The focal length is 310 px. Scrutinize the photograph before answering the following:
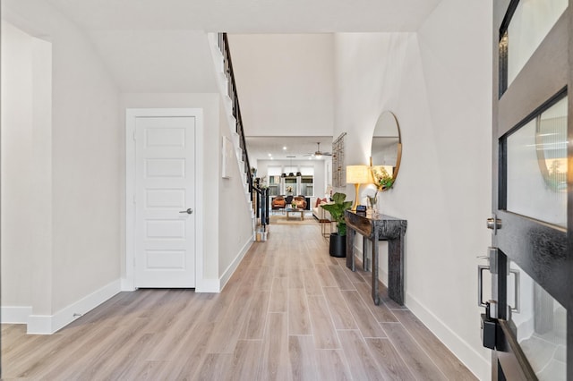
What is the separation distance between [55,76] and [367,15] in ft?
8.50

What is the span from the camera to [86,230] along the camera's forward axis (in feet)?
9.66

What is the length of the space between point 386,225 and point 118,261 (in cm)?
294

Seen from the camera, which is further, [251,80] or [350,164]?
[251,80]

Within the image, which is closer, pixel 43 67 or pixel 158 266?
pixel 43 67

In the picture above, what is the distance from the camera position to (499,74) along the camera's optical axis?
1.23 metres

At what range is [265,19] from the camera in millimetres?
2604

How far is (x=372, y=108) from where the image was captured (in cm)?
424

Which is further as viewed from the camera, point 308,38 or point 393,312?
point 308,38

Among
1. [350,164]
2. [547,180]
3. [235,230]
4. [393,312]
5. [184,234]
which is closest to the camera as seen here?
[547,180]

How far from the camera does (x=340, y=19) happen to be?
2.58 m

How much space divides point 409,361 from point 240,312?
4.91ft

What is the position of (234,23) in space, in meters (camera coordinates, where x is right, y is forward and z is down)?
(-0.44, 2.66, -1.42)

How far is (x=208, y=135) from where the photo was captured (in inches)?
139

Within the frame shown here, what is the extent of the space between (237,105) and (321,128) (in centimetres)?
331

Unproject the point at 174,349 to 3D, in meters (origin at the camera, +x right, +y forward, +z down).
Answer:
(-0.82, 2.28, 1.16)

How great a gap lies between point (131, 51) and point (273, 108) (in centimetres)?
489

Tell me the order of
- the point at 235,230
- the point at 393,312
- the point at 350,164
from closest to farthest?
1. the point at 393,312
2. the point at 235,230
3. the point at 350,164

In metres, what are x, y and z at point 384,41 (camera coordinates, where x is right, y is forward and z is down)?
(1.17, 3.73, -1.78)

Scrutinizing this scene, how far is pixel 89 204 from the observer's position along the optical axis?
9.85ft

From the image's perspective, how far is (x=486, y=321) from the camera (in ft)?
4.03

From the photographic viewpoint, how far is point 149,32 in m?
2.91

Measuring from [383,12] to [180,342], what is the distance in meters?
3.01
